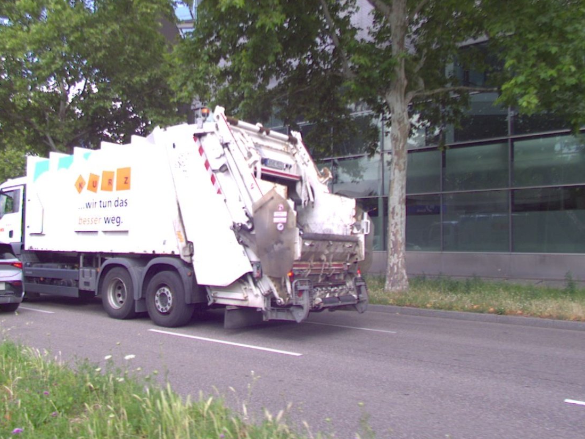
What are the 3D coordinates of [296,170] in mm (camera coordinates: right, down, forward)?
(48, -663, 7552)

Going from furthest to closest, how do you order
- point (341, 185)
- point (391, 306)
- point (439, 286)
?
point (439, 286) → point (341, 185) → point (391, 306)

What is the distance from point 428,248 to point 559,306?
741cm

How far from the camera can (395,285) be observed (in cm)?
678

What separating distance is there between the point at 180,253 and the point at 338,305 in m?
2.99

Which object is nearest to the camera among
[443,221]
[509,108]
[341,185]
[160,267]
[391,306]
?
[391,306]

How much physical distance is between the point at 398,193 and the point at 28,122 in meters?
22.2

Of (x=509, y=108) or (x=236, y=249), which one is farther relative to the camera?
(x=509, y=108)

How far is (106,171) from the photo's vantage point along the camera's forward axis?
33.3ft

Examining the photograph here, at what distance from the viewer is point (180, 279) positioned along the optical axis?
9.06m

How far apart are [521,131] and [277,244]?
69.4 ft

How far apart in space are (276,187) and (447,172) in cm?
2545

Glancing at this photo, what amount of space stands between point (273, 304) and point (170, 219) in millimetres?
2544

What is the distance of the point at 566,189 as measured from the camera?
833 inches

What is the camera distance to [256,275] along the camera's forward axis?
8.71 m

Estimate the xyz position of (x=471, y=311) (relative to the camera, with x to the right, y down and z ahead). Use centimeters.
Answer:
(237, 121, 751)

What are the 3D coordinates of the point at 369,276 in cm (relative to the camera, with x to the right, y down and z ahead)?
(97, 71, 698)

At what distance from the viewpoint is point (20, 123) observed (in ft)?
79.3

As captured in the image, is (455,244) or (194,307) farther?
(194,307)

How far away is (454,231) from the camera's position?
8.64 meters

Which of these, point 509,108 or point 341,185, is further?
point 509,108

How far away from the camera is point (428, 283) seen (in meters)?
7.40

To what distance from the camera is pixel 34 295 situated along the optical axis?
8021mm
